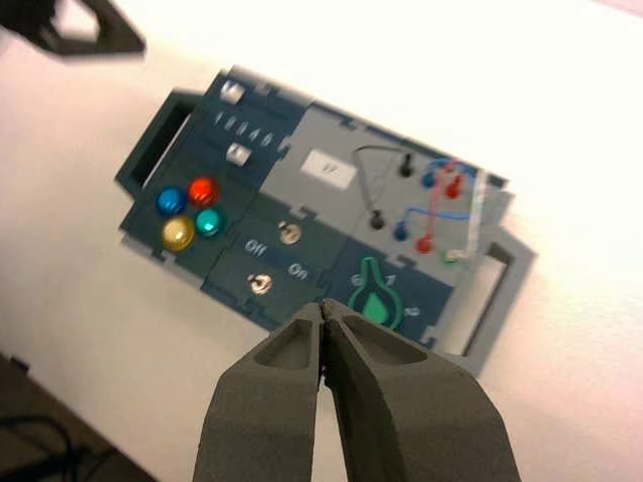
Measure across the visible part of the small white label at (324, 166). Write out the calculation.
Actual span ≈ 4.7 cm
Opposite edges: (306, 158), (350, 179)
Span in the image = sqrt((350 - 306)^2 + (179 - 158)^2) = 49 px
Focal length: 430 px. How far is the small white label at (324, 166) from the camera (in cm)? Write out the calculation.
Distance from the camera = focal length * actual span / span in the image = 430 * 4.7 / 49 = 41.2 cm
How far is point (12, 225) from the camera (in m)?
0.546
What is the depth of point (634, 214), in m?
0.427
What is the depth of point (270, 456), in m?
0.069
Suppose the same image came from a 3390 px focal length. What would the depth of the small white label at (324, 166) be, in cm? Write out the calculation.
Distance from the camera = focal length * actual span / span in the image = 3390 * 4.7 / 49 = 325.2 cm
